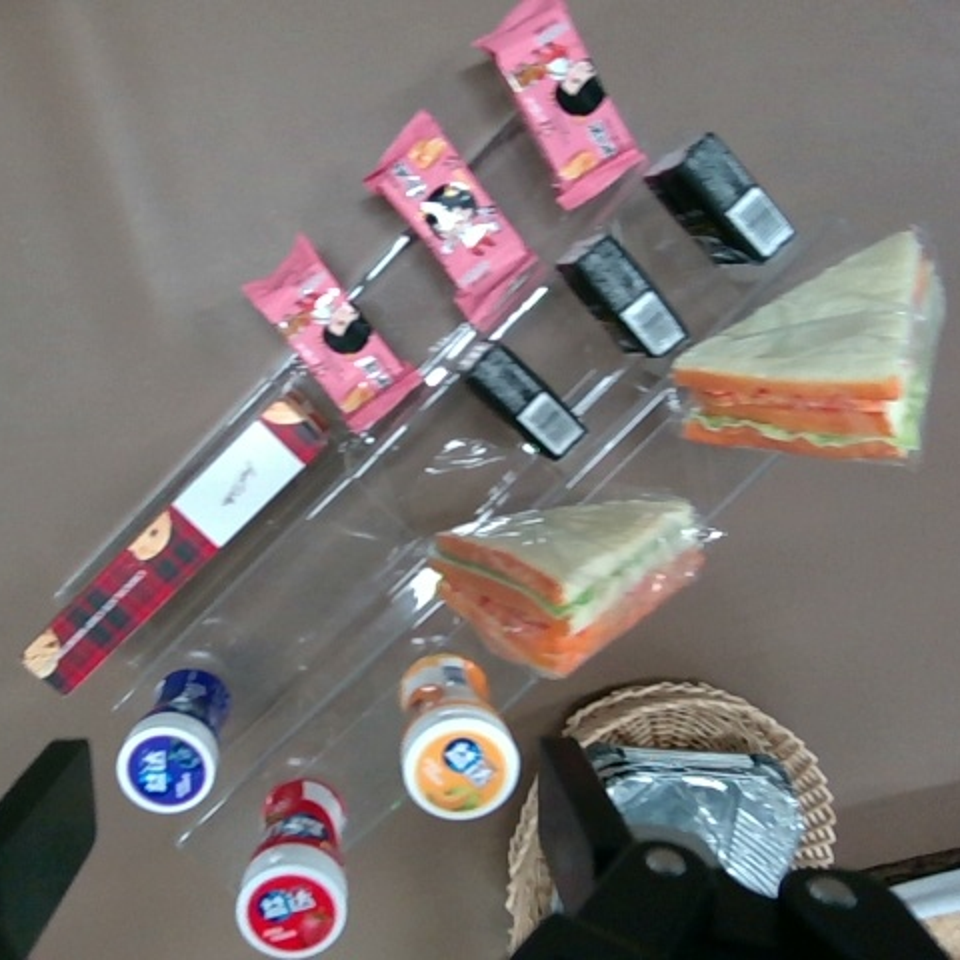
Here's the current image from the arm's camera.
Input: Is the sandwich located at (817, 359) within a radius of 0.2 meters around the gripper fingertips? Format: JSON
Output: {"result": false}
